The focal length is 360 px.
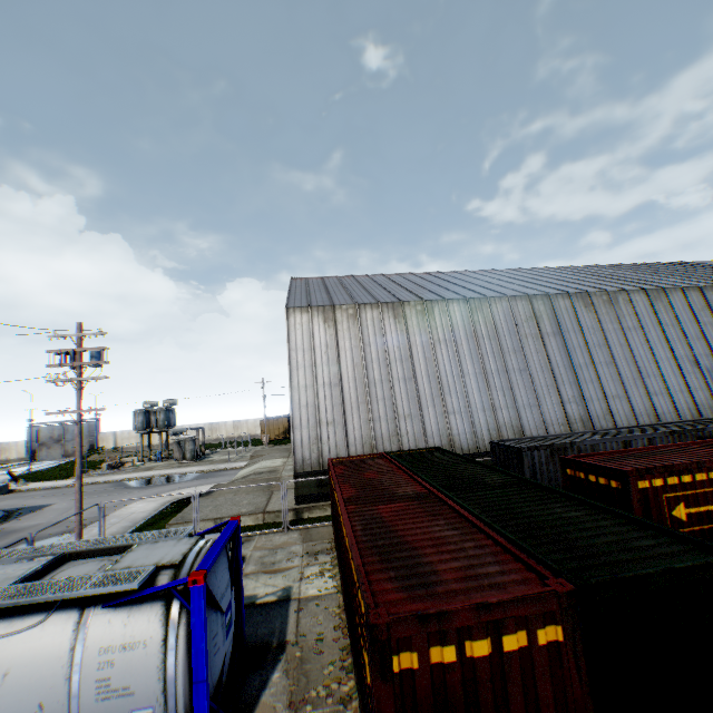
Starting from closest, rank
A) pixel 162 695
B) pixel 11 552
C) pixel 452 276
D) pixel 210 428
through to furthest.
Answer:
pixel 162 695, pixel 11 552, pixel 452 276, pixel 210 428

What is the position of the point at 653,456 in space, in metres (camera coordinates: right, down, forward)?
(9.56, 3.21, 11.48)

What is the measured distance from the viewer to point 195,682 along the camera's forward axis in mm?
5398

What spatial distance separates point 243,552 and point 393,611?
11.6m

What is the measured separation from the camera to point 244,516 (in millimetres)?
17141

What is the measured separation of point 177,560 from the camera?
20.8 feet

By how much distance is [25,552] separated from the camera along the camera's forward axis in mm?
7449

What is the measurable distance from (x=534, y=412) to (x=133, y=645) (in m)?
20.8

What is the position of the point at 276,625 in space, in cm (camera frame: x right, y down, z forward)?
(-203, 687, 910)

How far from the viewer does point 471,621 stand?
13.8 ft

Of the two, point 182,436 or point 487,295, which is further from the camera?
point 182,436

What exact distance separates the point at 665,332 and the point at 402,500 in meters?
25.0

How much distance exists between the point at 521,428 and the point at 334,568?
44.7ft

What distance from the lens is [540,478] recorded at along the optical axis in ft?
47.8

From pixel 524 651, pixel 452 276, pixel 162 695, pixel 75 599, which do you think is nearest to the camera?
pixel 524 651

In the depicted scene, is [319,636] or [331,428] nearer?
[319,636]

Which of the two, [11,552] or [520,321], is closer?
[11,552]

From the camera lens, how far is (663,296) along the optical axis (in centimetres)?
2478

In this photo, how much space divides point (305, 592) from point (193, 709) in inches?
214

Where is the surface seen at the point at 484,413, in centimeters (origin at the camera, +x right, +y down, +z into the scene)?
(736, 331, 2056)

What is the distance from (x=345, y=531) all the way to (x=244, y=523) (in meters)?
11.5

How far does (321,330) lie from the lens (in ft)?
70.2

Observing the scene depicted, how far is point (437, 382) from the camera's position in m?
21.0
